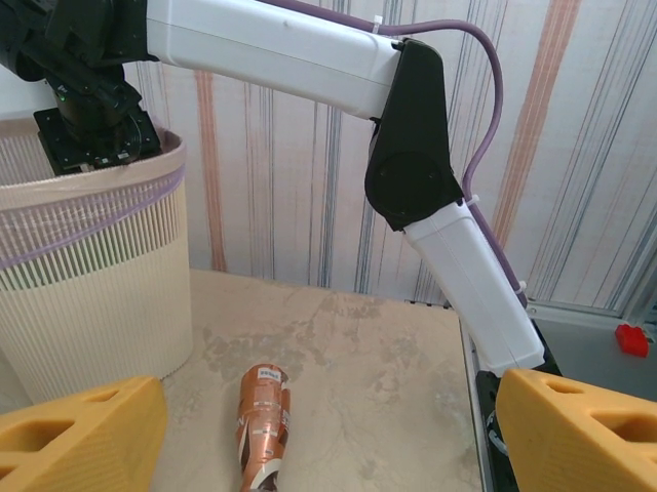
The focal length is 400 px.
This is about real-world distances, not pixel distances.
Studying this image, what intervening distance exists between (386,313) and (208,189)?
1.317 ft

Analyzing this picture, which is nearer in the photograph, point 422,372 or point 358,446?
point 358,446

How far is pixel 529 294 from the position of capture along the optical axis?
73.2 cm

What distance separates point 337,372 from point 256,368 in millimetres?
135

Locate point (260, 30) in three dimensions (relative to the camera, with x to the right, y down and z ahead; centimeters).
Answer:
(-4.5, -14.9, 27.7)

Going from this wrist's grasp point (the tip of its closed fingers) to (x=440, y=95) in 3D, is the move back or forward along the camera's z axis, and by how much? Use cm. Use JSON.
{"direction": "forward", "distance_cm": 18.0}

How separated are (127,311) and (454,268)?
34.8cm

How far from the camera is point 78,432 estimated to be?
0.216 feet

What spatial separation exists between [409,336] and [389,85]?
43.9 centimetres

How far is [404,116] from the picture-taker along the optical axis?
278 mm

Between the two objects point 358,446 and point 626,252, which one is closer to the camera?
point 358,446

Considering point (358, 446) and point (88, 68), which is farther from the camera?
point (358, 446)

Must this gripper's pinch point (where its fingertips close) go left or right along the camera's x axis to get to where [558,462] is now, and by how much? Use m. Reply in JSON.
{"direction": "right", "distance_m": 0.041}

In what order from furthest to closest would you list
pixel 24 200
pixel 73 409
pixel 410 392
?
1. pixel 410 392
2. pixel 24 200
3. pixel 73 409

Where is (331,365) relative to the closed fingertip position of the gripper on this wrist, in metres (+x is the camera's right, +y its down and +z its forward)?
(0.009, 0.139, 0.474)

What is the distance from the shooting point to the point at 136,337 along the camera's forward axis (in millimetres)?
466

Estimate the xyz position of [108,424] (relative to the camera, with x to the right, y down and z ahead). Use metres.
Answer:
(-0.039, 0.033, 0.072)

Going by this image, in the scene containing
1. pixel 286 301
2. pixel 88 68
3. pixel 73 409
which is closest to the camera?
pixel 73 409

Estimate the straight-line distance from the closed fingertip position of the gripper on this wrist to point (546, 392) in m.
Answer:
0.046

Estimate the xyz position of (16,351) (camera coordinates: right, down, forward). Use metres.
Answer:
(-0.314, 0.110, 0.404)

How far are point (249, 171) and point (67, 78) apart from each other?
0.430 meters

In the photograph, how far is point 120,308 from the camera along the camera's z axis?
43.3 cm

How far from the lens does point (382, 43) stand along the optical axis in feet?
0.908

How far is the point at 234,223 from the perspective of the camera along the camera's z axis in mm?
785

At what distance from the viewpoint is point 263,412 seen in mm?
428

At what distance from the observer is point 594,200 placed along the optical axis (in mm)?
632

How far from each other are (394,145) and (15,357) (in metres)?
0.433
